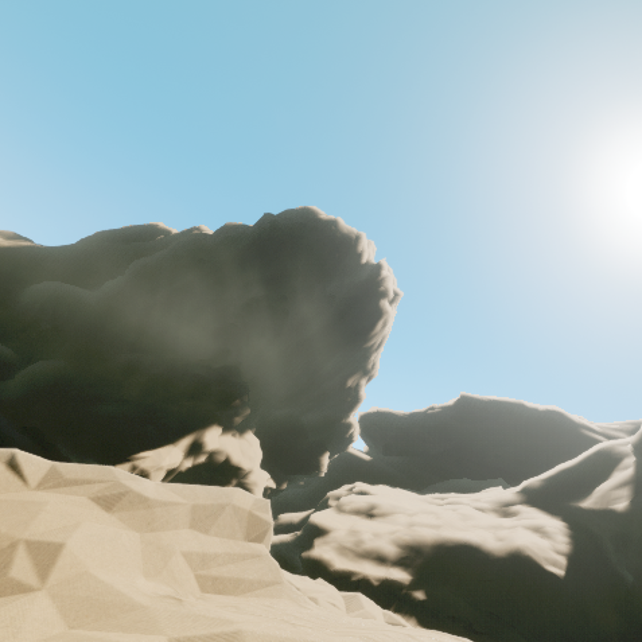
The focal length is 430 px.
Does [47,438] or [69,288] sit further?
[69,288]

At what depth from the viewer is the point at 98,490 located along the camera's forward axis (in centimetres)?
325

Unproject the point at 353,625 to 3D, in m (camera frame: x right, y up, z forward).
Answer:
(0.18, -1.80, 2.54)

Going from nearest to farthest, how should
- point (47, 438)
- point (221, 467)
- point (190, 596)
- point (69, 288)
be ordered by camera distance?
1. point (190, 596)
2. point (47, 438)
3. point (221, 467)
4. point (69, 288)

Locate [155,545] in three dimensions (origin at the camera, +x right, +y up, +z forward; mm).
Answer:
(-1222, -1649, 3047)

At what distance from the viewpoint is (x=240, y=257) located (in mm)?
28521

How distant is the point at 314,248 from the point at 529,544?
22289mm

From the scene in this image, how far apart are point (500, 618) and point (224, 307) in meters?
21.7

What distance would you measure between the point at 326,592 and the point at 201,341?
604 inches

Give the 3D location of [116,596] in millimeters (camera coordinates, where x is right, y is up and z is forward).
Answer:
(-1095, -1471, 2194)

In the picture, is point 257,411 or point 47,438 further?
point 257,411

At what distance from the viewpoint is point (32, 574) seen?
87.3 inches

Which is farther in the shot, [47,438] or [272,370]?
[272,370]

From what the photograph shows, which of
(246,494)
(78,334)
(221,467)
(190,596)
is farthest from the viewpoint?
(78,334)

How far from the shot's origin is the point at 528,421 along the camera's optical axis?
2059 inches

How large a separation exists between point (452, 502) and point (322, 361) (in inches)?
544

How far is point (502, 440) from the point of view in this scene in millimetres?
53196

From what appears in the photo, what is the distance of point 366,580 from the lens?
20181mm

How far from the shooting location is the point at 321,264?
3242cm

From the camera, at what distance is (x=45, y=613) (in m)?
1.95

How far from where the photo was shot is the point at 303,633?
1.98 m

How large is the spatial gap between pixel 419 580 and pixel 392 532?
123 inches

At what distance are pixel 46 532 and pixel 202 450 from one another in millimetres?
20854
